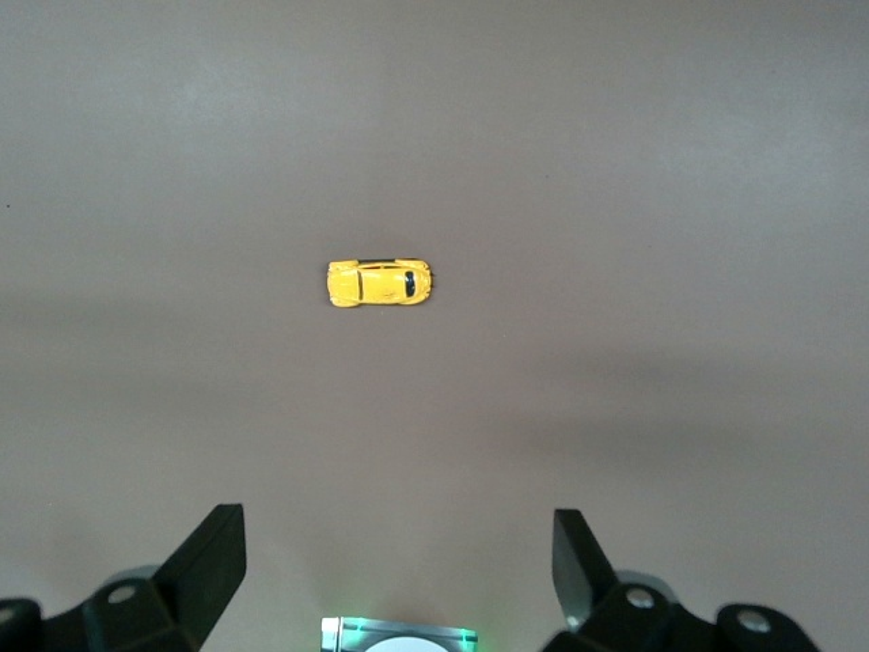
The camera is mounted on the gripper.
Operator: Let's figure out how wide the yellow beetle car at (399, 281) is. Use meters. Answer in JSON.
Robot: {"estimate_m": 0.044}
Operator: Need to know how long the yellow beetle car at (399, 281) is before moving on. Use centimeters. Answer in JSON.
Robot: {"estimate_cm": 10.4}
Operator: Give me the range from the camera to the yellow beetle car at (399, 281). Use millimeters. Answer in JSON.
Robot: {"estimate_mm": 521}
